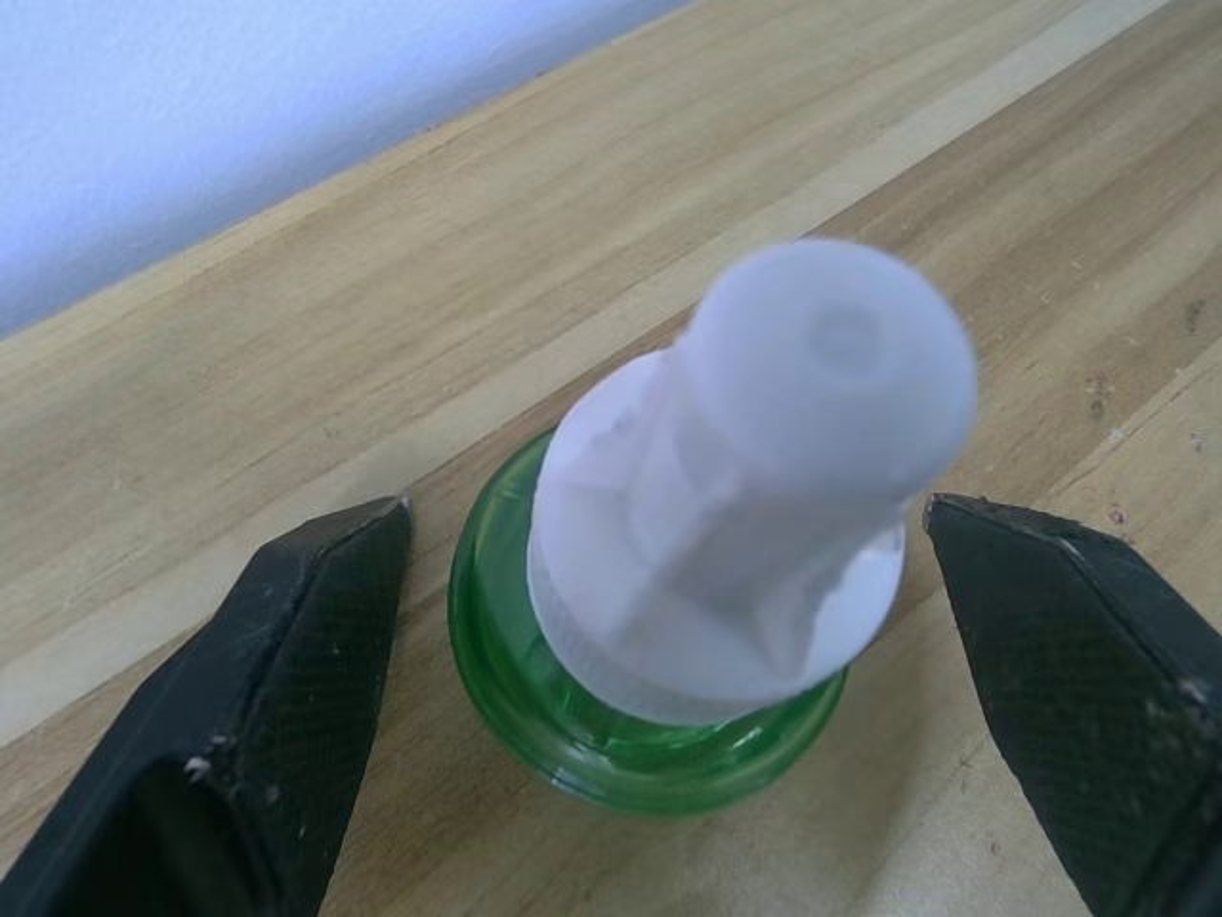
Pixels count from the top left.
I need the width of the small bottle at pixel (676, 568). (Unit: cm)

About 3.3 cm.

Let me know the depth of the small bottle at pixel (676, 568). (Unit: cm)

Depth: 5.9 cm.

